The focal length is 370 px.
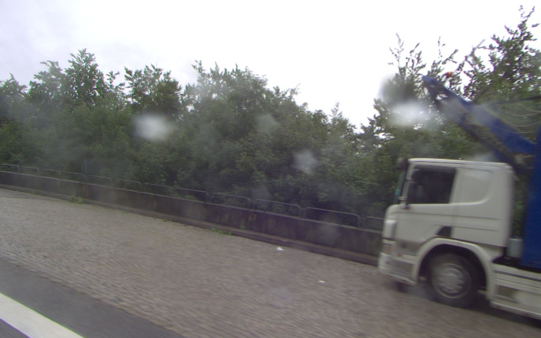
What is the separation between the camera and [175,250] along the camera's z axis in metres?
8.26

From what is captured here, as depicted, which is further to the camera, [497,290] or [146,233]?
[146,233]

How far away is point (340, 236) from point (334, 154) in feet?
19.1

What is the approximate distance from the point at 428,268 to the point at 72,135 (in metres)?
24.5

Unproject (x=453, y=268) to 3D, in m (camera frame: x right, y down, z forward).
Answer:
(3.31, 1.72, 6.39)

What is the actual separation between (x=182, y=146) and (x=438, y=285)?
56.8 ft

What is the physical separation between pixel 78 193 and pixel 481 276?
18.1 meters

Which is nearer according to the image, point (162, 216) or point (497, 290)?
point (497, 290)

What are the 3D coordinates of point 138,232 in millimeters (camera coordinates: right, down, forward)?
(-3549, 1664, 10034)

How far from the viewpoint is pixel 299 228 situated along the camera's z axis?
1213 centimetres

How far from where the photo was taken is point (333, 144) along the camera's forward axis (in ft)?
55.9

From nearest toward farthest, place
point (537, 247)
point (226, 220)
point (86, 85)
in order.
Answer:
point (537, 247) < point (226, 220) < point (86, 85)

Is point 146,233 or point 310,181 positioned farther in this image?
point 310,181

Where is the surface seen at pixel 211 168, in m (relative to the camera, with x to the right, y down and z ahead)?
(-3.02, 0.00, 19.27)

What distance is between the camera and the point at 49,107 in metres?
40.8

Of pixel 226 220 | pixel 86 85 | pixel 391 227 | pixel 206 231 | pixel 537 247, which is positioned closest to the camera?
pixel 537 247

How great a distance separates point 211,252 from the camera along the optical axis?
8.55 m

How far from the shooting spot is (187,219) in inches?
574

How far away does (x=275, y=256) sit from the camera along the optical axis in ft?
30.4

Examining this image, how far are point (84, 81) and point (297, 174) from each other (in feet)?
104

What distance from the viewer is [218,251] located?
8690 millimetres

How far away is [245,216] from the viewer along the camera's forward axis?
1335 centimetres

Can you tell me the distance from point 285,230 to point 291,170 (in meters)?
5.59
